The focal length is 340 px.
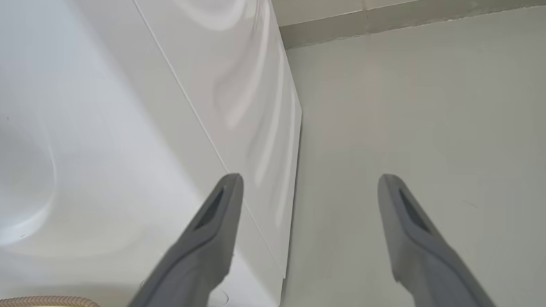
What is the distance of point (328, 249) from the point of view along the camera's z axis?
0.48m

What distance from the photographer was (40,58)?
194mm

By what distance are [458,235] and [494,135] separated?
0.20 m

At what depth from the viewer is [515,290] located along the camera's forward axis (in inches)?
14.67

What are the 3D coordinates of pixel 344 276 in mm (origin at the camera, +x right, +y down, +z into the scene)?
(93, 161, 449)

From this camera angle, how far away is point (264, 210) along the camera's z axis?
0.40m

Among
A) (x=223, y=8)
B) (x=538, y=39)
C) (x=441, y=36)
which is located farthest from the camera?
(x=441, y=36)

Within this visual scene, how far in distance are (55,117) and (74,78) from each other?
0.04 m

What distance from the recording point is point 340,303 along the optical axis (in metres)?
0.43

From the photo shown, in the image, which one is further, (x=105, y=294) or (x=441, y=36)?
(x=441, y=36)

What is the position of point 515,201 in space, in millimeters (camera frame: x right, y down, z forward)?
(332, 67, 444)

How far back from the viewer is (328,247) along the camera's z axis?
1.588ft

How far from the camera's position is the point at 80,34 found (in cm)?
17.9

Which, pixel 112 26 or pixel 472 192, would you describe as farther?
pixel 472 192

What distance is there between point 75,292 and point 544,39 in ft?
3.12

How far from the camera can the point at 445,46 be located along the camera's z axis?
736mm

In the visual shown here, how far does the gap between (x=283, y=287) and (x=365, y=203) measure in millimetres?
171

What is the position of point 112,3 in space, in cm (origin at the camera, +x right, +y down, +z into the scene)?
(-9.2, -8.6, 19.3)

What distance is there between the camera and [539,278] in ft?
1.22

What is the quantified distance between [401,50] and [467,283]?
80.4 cm

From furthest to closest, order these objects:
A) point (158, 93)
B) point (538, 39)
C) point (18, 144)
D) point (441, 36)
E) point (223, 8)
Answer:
point (441, 36) → point (538, 39) → point (223, 8) → point (18, 144) → point (158, 93)

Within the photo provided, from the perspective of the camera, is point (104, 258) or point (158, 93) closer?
point (158, 93)

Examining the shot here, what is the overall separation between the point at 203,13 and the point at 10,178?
228mm
